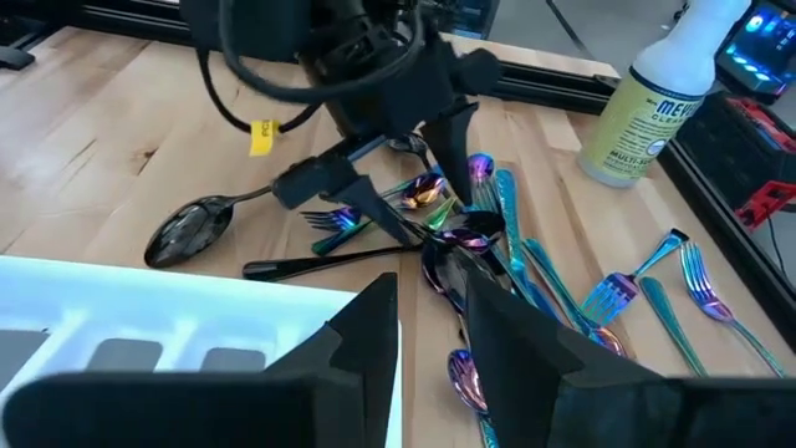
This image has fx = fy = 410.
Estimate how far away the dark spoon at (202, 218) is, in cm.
30.1
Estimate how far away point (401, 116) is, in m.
0.240
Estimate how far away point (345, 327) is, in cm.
7.2
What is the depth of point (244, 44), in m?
0.196
